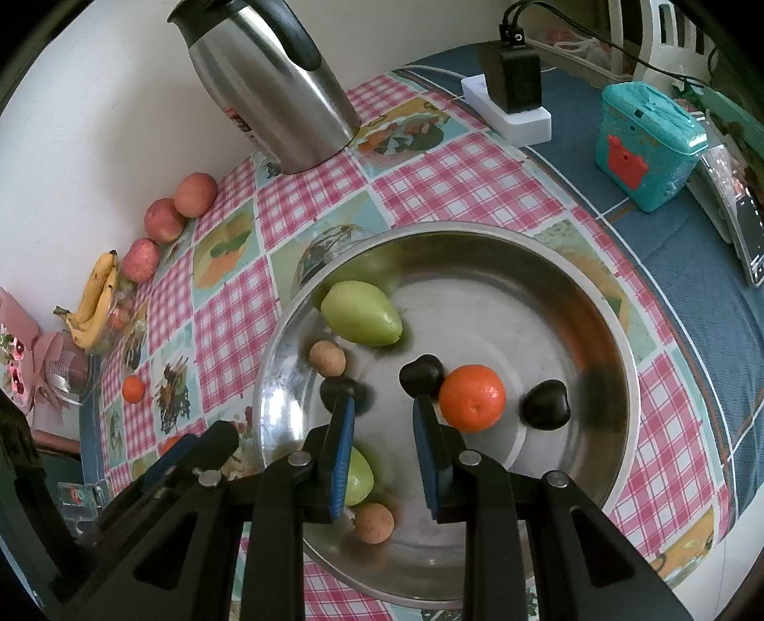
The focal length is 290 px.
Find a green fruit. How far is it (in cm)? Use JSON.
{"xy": [356, 309], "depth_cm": 17.0}
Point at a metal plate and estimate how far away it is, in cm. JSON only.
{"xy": [478, 294], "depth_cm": 17.6}
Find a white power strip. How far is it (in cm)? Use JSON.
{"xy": [526, 128], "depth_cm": 18.4}
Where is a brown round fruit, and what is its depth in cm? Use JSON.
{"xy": [195, 195], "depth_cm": 32.5}
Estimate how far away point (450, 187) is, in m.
0.21
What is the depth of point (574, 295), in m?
0.13
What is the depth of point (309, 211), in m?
0.26
